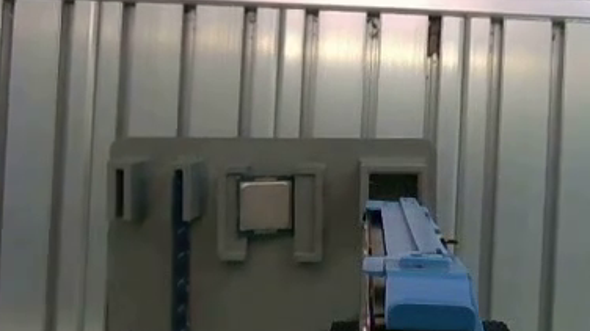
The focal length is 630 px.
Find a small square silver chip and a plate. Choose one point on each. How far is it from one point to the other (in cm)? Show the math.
Small square silver chip: pixel (264, 203), depth ≈ 38.4 cm
Plate: pixel (270, 323), depth ≈ 39.1 cm
Offset in the image plane ≈ 7.7 cm
Depth offset = 39.1 - 38.4 = 0.7 cm
Distance = √(offset in the image plane² + depth offset²) = √(7.7² + 0.7²) = 7.7 cm
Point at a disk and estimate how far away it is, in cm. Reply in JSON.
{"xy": [418, 316], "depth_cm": 12.8}
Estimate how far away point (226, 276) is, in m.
0.392
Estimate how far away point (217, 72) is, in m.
0.405
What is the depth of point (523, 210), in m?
0.402
